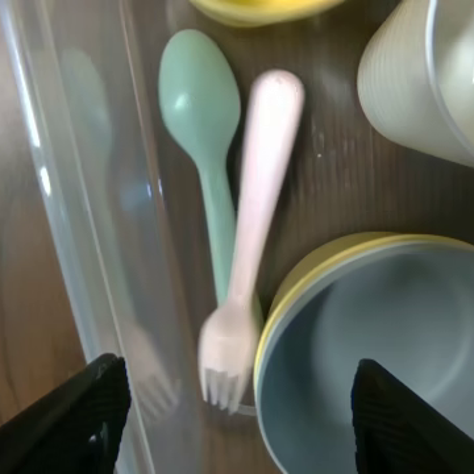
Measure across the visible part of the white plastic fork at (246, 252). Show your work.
Real size ≈ 17.0 cm
Endpoints: (216, 404), (282, 71)
Size in the image = sqrt((282 - 216)^2 + (404 - 71)^2) = 339 px
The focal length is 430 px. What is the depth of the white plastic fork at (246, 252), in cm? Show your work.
Distance = focal length * real size / size in the image = 430 * 17.0 / 339 = 21.6 cm
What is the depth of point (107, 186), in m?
0.200
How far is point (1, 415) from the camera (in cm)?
23.1
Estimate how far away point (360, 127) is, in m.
0.199
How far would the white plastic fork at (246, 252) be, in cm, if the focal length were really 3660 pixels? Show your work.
Distance = focal length * real size / size in the image = 3660 * 17.0 / 339 = 183.5 cm
